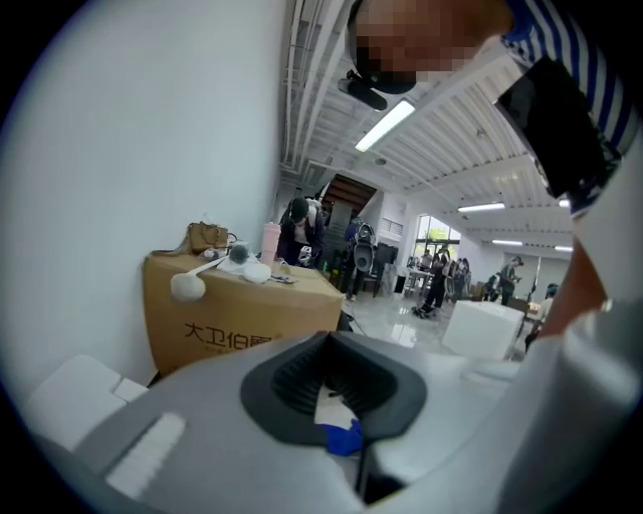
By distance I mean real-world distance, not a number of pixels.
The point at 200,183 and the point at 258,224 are 191 cm apart.
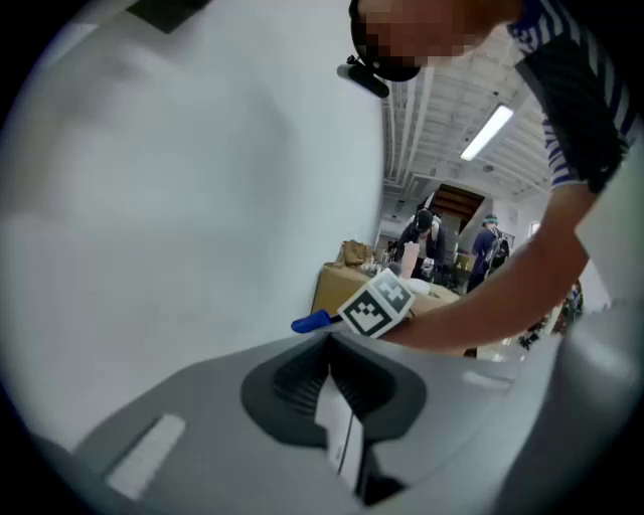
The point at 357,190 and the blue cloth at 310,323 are 112 cm apart.
